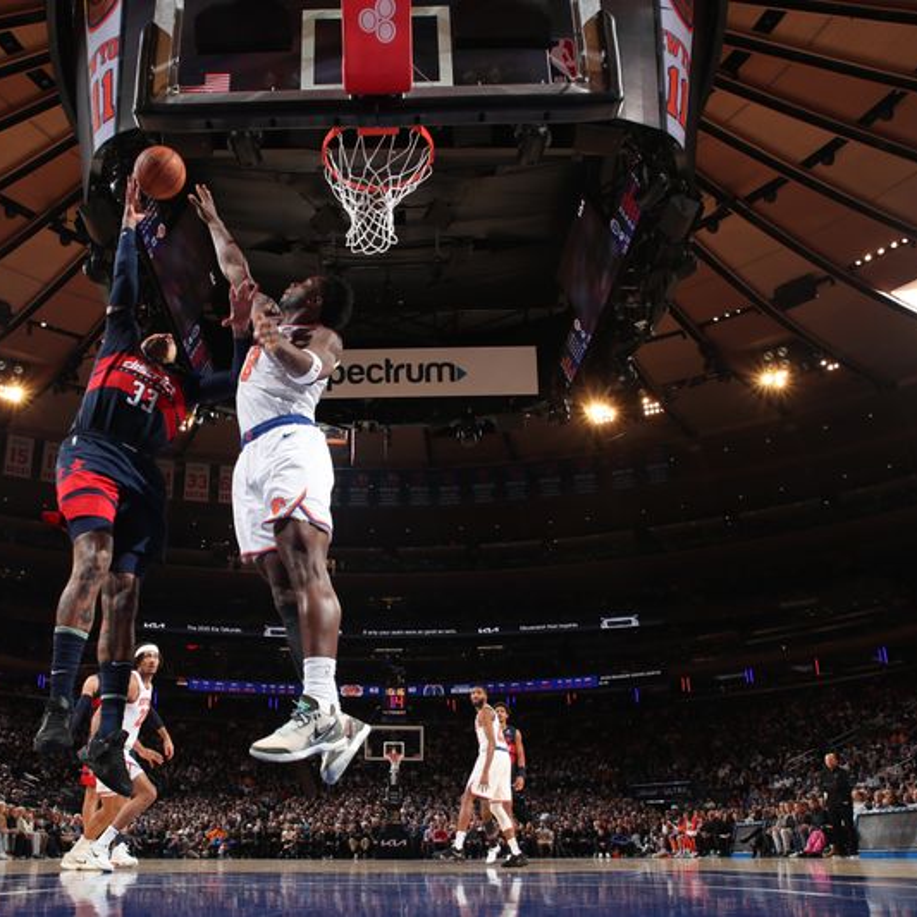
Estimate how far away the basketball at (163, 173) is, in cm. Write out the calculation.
Endpoints: (159, 144), (159, 201)
Physical span ≈ 32.8 cm
Apparent span = 201 − 144 = 57 px
Focal length ≈ 940 px
Depth = focal length × physical span / apparent span = 940 × 32.8 / 57 = 540.9 cm
